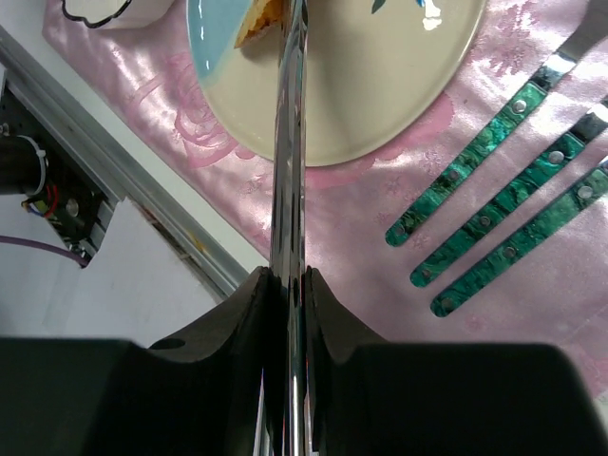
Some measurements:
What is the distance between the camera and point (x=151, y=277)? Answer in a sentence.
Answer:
Relative to the camera, point (x=151, y=277) sits at a depth of 36.3 centimetres.
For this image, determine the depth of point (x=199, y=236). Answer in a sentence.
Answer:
From the viewpoint of this photo, point (x=199, y=236) is 32.8 centimetres away.
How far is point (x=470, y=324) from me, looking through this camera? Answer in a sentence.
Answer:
From where the picture was taken, point (x=470, y=324) is about 22.5 centimetres away.
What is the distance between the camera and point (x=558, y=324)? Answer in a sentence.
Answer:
The range from the camera to point (x=558, y=324) is 20.1 centimetres.
